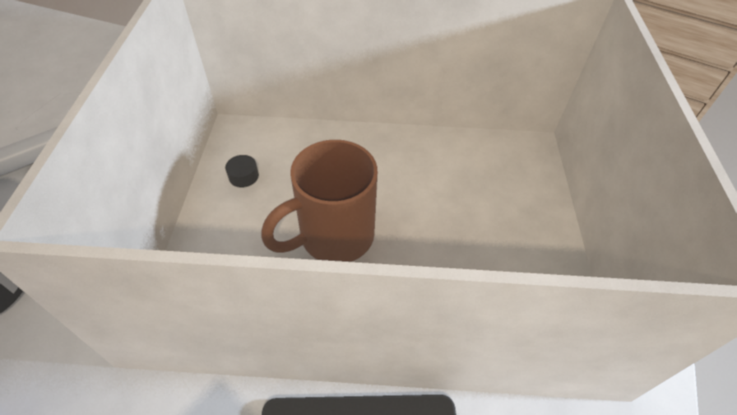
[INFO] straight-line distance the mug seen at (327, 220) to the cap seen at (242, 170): 14.3 centimetres
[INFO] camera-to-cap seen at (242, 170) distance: 46.9 centimetres
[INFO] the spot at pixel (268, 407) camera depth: 34.4 centimetres
